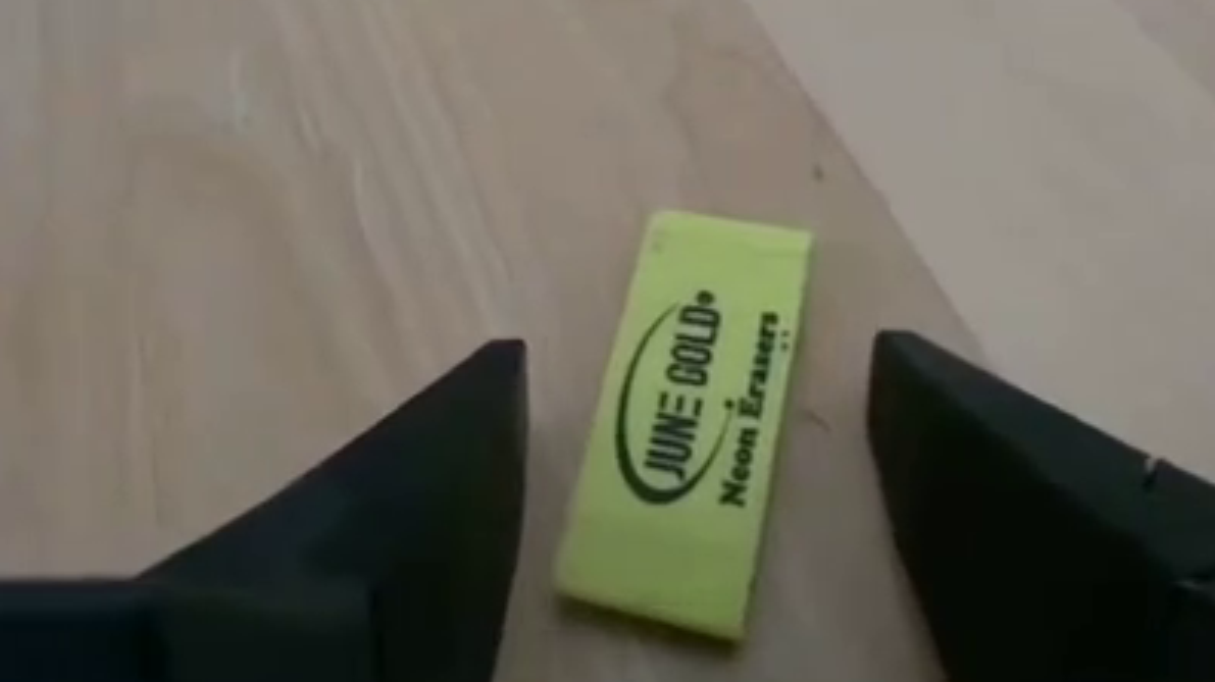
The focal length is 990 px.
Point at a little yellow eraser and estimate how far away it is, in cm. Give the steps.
Pixel: (668, 512)
Edge pixels: (647, 614), (726, 222)
Size in the image = √((726 − 647)² + (614 − 222)²) = 400 px
Real size ≈ 4.1 cm
Distance from the camera = focal length × real size ÷ size in the image = 990 × 4.1 ÷ 400 = 10.1 cm
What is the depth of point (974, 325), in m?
0.106
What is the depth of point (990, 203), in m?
0.114
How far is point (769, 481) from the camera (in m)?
0.094
